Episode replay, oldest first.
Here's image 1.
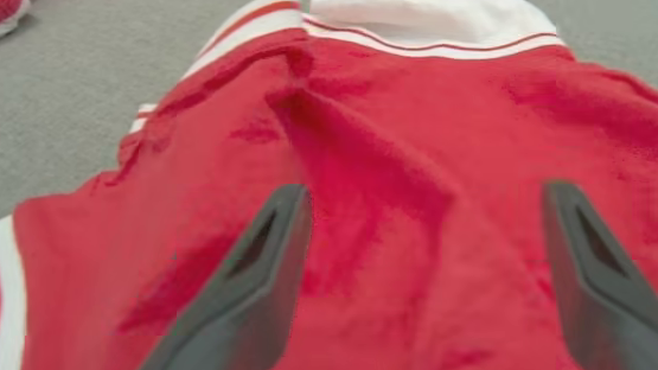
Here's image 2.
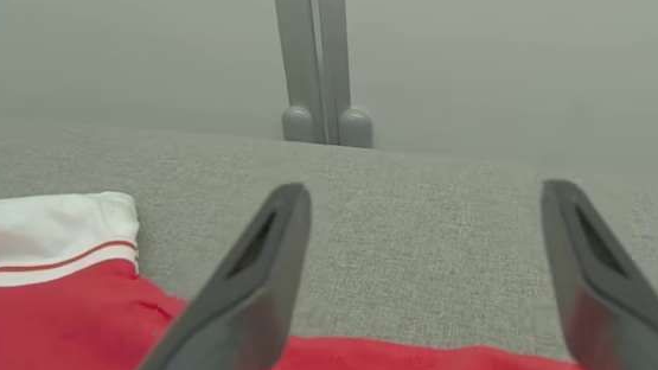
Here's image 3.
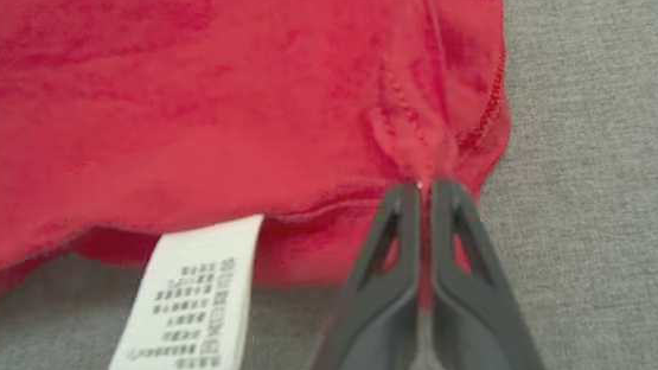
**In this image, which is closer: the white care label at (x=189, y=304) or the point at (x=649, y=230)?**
white care label at (x=189, y=304)

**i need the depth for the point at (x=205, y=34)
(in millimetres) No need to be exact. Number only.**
183

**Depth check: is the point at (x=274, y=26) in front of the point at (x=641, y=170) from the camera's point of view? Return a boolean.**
false

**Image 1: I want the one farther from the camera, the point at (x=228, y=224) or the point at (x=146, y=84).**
point at (x=146, y=84)

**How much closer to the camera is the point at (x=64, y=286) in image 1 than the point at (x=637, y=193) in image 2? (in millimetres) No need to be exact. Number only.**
107

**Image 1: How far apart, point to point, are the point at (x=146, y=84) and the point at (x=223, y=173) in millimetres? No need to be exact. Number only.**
149

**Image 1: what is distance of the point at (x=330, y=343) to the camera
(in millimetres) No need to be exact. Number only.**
169

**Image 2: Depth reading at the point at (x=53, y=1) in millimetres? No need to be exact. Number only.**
711

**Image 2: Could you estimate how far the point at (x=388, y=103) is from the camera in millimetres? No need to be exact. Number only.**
670

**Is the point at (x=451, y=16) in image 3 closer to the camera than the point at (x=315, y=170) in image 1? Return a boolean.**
true

